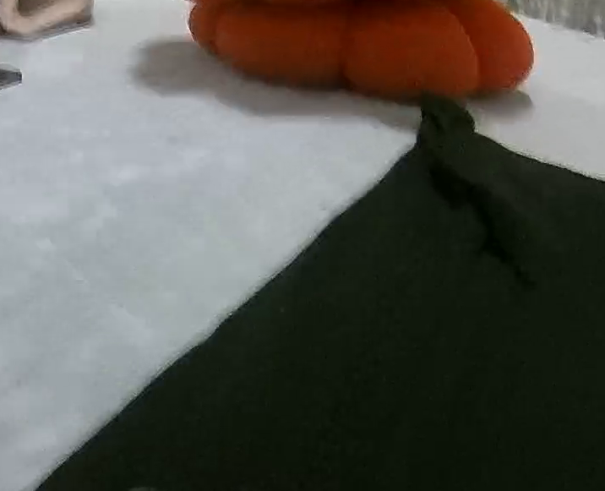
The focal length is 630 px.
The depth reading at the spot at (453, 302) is 0.286 m.
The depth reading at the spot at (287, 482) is 0.187 m.
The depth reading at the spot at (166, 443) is 0.196 m.
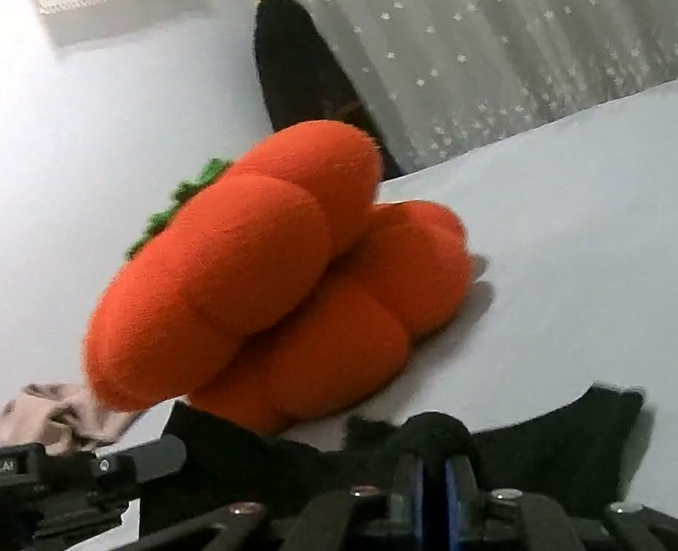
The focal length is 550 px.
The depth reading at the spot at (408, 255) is 0.515 m.
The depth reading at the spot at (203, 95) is 2.313 m.
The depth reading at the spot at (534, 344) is 0.409 m.
